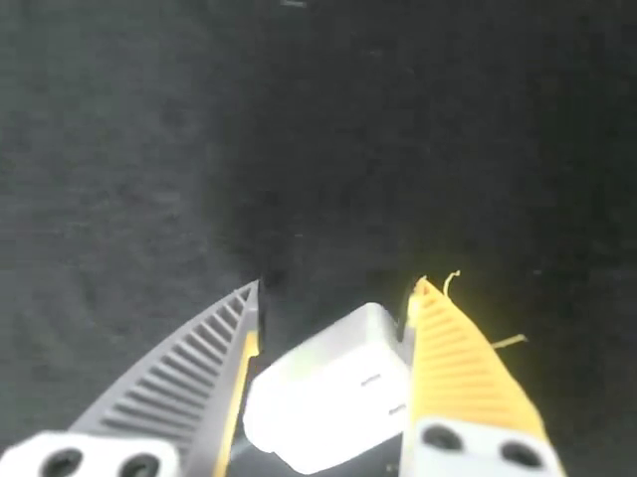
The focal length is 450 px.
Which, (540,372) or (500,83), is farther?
(540,372)

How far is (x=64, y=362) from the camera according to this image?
13.8 centimetres

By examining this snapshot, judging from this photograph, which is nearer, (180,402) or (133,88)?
(180,402)

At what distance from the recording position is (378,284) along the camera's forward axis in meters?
0.130

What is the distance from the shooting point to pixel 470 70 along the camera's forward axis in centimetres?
11.0

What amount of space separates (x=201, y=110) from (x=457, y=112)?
0.209 feet

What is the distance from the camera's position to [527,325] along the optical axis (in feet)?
0.444

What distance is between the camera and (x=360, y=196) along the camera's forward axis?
0.121 m

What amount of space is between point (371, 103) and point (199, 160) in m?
0.046

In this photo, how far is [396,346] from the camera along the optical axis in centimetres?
11.4

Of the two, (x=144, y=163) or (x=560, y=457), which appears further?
(x=560, y=457)

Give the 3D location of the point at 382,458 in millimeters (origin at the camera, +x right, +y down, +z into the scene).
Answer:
(25, 76, 152)

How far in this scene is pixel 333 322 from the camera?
0.440ft

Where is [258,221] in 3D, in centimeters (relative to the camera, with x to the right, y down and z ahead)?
(-1.3, -0.3, 12.3)

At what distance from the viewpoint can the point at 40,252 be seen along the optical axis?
0.125 metres

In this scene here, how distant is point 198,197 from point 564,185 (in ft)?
0.319

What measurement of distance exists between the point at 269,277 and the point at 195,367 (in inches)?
1.61
